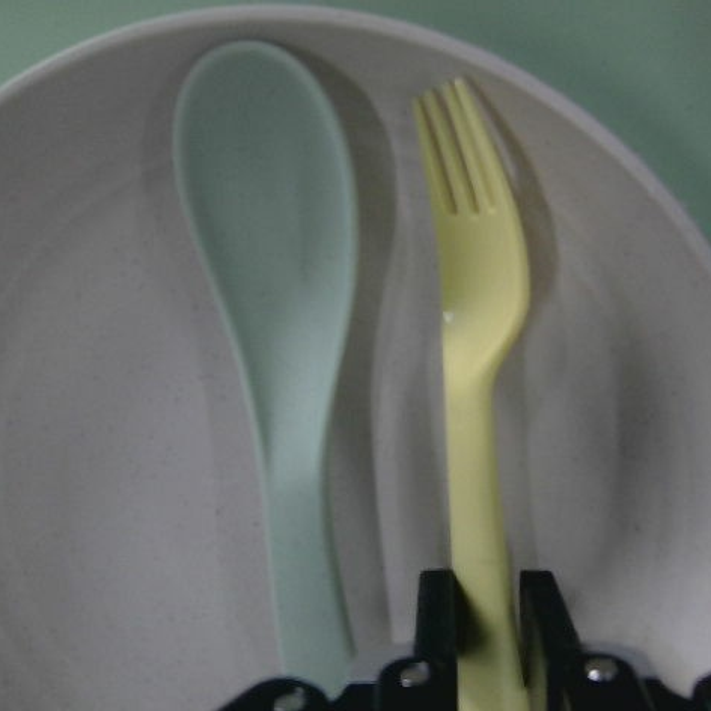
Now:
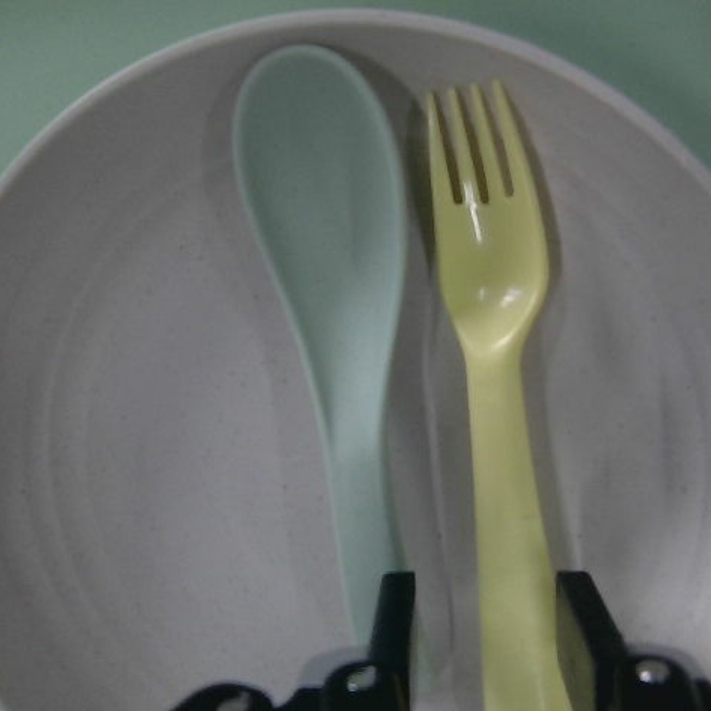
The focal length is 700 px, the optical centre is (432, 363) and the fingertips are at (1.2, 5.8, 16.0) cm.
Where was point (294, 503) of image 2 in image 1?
[227, 529]
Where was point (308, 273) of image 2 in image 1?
[251, 285]
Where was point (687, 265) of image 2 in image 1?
[651, 297]
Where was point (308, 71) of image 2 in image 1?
[256, 70]
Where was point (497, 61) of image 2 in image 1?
[462, 72]
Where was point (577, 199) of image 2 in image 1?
[540, 222]
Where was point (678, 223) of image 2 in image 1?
[643, 253]
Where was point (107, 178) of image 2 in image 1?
[35, 172]
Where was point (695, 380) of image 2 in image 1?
[653, 415]
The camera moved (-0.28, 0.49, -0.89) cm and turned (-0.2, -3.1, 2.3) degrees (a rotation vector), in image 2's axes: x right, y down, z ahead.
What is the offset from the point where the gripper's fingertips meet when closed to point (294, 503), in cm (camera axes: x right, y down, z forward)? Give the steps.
Same point in image 1: (227, 529)
Lens distortion: small
Corrected for the turn = (227, 529) rotated by (0.2, 3.1, -2.3) degrees = (274, 531)
Shift in y = 531 - 503 = 28 px
Pixels from centre = 531 - 363 = 168 px
Depth = (focal length * move down - pixels from centre * move ahead) / shift = (700 * 0.49 - 168 * (-0.89)) / 28 = (343 - (-149.52)) / 28 = 492.52 / 28 = 17.6 cm
Right of the camera = (x - centre x) * depth / focal length = (294 - 432) * 17.6 / 700 = -3.5 cm
Down from the camera = (y - centre y) * depth / focal length = (503 - 363) * 17.6 / 700 = 3.5 cm
From the fingertips = (right, down, depth) - fingertips = (-3.5, 3.5, 17.6) - (1.2, 5.8, 16.0) = (-4.7, -2.3, 1.6) cm
Between the fingers? no
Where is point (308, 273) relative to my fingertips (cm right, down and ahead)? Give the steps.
Same point in image 1: (251, 285)
Lens distortion: small
Corrected for the turn = (251, 285) rotated by (0.2, 3.1, -2.3) degrees = (288, 290)
Shift in x = 288 - 308 = -20 px
Pixels from centre = 288 - 432 = -144 px
Depth = (focal length * move right - pixels from centre * move ahead) / shift = (700 * (-0.28) - (-144) * (-0.89)) / (-20) = (-196 - 128.16) / (-20) = -324.16 / (-20) = 16.2 cm
Right of the camera = (x - centre x) * depth / focal length = (308 - 432) * 16.2 / 700 = -2.9 cm
Down from the camera = (y - centre y) * depth / focal length = (273 - 363) * 16.2 / 700 = -2.1 cm
From the fingertips = (right, down, depth) - fingertips = (-2.9, -2.1, 16.2) - (1.2, 5.8, 16.0) = (-4.1, -7.9, 0.2) cm
Between the fingers? no
